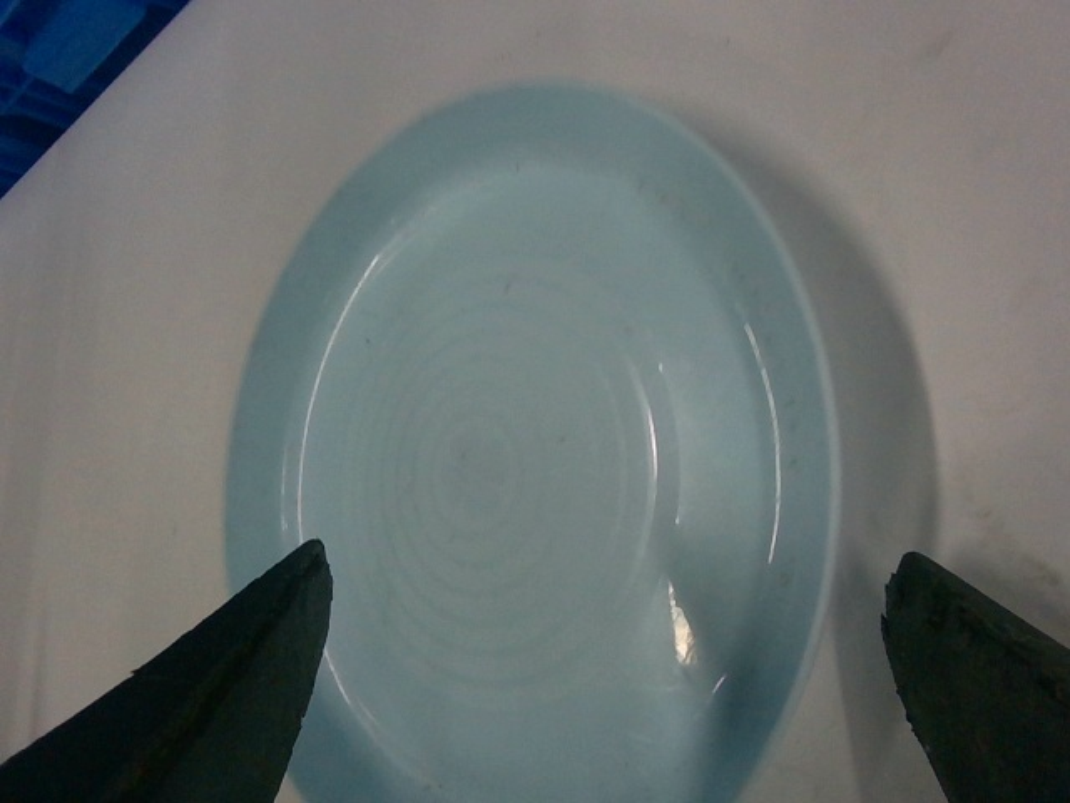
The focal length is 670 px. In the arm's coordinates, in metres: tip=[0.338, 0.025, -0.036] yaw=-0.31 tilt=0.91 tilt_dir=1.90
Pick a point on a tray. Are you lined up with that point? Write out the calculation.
Tray: at (535, 454)
Where the gripper would land if it went straight down: (708, 560)
Gap right in the picture ≈ -0.043 m
Gap up in the picture ≈ 0.023 m
Picture right, in the arm's axes = (cos(yaw), sin(yaw)) = (cos(-0.31), sin(-0.31)) = (0.952, -0.305)
Picture up, in the arm's axes = (-sin(yaw), cos(yaw)) = (0.305, 0.952)
Move = gap right × picture right + gap up × picture up = -0.043 × (0.952, -0.305) + 0.023 × (0.305, 0.952) = (-0.034, 0.035) m
Target = tip + move = (0.338, 0.025) + (-0.034, 0.035) = (0.304, 0.060) m
Distance to move = √((-0.034)² + 0.035²) = 0.049 m
Lined up (within 0.02 m)? 0.049 ≥ 0.02, so no
